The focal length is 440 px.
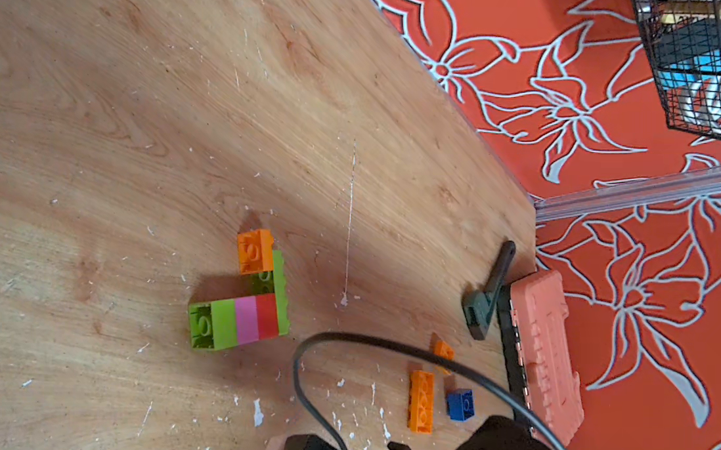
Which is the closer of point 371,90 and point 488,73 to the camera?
point 371,90

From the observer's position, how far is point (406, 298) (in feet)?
1.78

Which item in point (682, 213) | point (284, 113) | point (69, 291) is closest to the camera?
point (69, 291)

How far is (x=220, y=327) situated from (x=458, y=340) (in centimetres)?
40.7

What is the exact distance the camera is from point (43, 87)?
0.876ft

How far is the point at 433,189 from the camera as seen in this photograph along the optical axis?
2.091 feet

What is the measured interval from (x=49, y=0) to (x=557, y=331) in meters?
0.80

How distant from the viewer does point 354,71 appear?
531mm

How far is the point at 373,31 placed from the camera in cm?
57.7

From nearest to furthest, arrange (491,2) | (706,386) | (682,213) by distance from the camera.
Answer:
(491,2), (706,386), (682,213)

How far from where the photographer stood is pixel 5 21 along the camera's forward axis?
0.26 metres

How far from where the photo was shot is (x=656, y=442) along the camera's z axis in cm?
76.3

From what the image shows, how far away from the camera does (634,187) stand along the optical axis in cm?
93.0

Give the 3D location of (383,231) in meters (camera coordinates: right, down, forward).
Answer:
(0.026, 0.007, 0.526)

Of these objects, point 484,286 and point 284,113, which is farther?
point 484,286

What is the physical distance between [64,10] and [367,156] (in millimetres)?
320

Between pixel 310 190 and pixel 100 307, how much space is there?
0.22 meters

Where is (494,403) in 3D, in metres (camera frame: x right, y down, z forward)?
(0.203, 0.257, 0.682)

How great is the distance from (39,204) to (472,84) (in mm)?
646

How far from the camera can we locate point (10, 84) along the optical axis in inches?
10.00

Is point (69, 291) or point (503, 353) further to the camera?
point (503, 353)

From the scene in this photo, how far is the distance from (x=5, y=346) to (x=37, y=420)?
0.04m

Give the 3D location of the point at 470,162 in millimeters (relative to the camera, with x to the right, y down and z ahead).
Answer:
(180, -97, 750)
